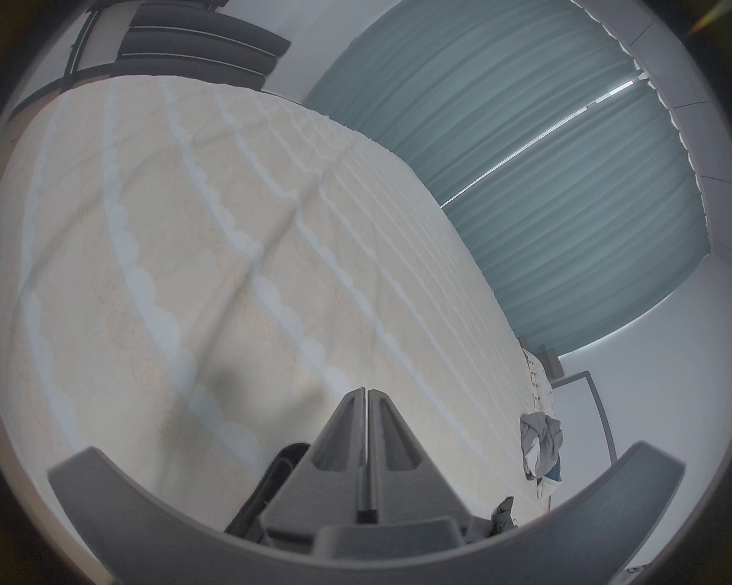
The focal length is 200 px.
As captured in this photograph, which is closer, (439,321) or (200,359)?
(200,359)

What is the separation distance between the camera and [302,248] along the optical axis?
0.584ft

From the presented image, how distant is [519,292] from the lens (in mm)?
1287

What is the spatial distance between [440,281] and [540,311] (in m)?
1.512

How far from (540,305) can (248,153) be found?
1861 mm

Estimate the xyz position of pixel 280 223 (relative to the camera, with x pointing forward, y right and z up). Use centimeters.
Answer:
(16.8, -7.7, 6.3)

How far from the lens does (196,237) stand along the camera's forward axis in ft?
0.362

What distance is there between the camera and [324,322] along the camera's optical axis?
16.0cm

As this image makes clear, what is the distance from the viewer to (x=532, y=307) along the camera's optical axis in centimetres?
127.5

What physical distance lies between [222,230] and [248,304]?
6.4 centimetres

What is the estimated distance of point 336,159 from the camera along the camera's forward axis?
0.322 metres

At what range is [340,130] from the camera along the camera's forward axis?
450mm

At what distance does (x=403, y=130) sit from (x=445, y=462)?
1.726 m

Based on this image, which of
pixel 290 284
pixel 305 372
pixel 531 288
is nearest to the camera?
pixel 305 372

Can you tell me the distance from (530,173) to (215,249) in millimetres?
1596

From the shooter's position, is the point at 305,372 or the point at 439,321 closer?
the point at 305,372

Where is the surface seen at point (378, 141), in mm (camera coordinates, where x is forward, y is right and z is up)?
(1307, 110, 1174)

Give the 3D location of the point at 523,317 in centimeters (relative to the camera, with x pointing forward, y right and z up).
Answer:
(134.5, 130.1, -19.9)

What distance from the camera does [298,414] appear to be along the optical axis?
11.3 centimetres

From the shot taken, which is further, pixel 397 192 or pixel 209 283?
pixel 397 192

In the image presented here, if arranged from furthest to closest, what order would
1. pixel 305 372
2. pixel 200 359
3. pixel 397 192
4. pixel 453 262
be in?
1. pixel 453 262
2. pixel 397 192
3. pixel 305 372
4. pixel 200 359

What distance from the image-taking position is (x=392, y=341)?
209 mm

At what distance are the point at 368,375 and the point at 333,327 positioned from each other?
2.09 inches
